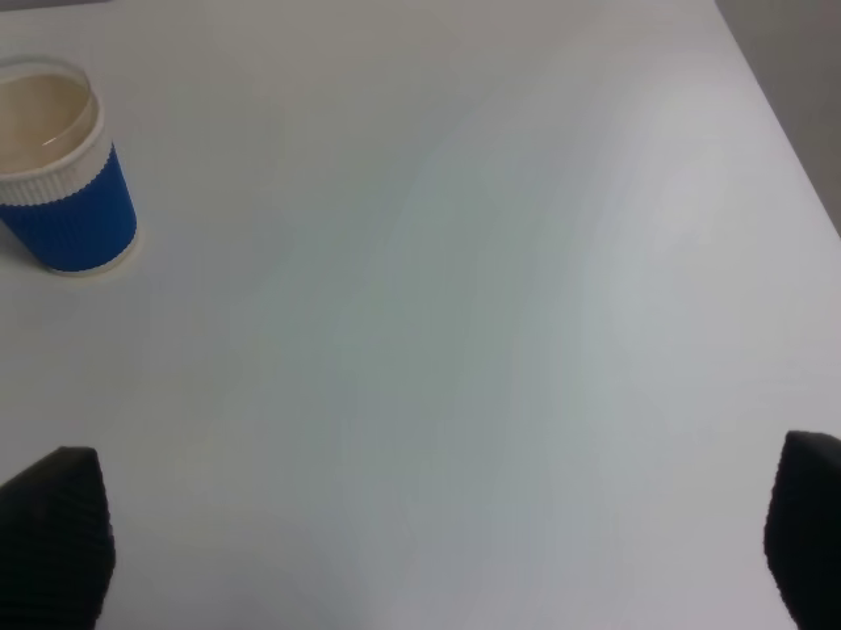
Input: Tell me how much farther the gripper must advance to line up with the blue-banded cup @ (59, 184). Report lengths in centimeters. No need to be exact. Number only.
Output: 28
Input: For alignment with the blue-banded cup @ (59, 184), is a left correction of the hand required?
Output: yes
